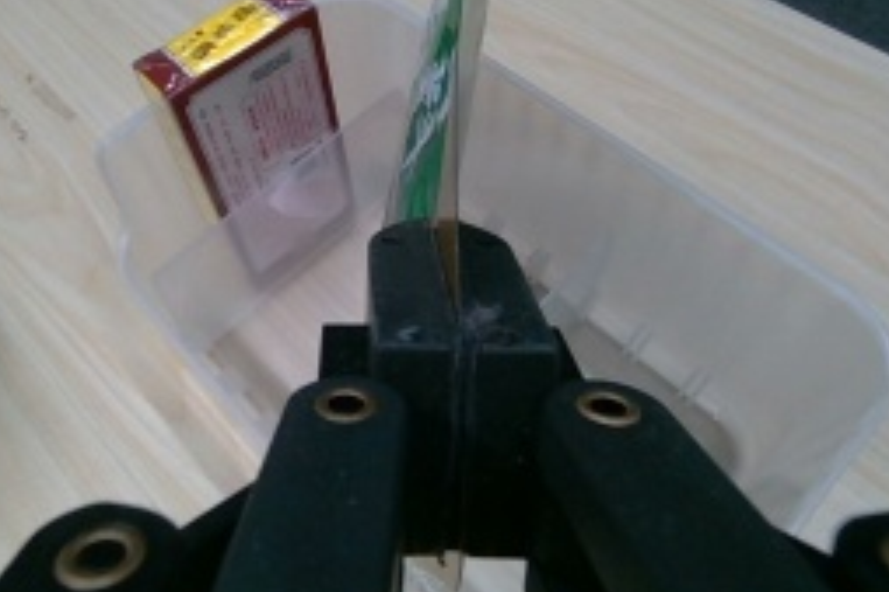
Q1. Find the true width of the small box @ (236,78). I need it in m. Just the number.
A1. 0.061

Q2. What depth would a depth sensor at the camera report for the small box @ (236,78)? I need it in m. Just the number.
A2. 0.244

